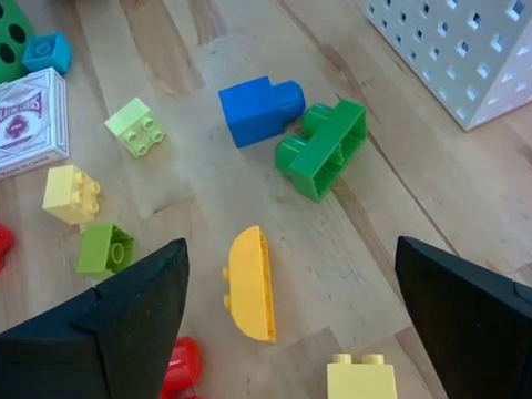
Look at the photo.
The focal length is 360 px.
Q: If paper is unrolled rightward across the image from beyond both, which of the yellow brick seen at [72, 190] or the blue brick seen at [262, 105] vanishes under it first?
Options: the blue brick | the yellow brick
A: the yellow brick
Q: Suppose each object is pasted where the other one was. Is the blue brick seen at [262, 105] now to the right or left of the yellow brick seen at [72, 190]?
Options: right | left
A: left
